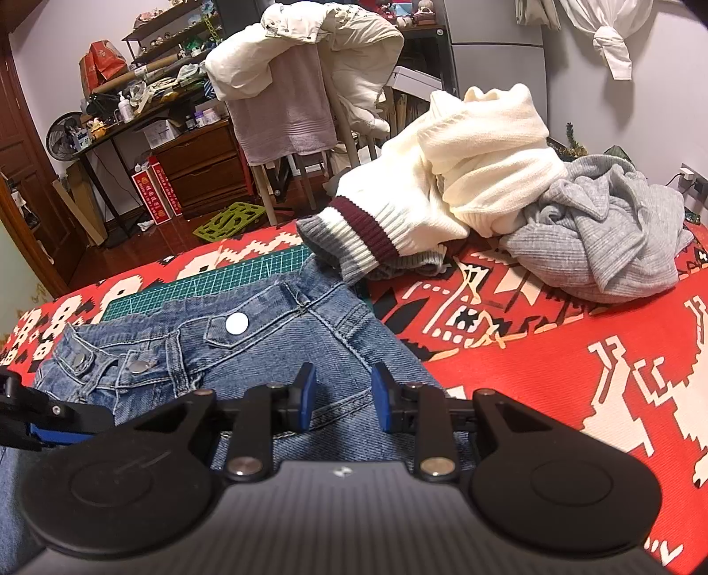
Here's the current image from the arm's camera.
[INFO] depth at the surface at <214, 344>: 21.8 cm
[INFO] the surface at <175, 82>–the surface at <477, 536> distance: 186.6 cm
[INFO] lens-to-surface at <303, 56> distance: 67.9 cm
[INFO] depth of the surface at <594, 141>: 106.5 cm
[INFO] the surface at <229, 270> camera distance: 30.8 cm
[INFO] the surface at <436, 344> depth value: 19.1 cm
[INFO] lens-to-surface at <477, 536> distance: 3.6 cm
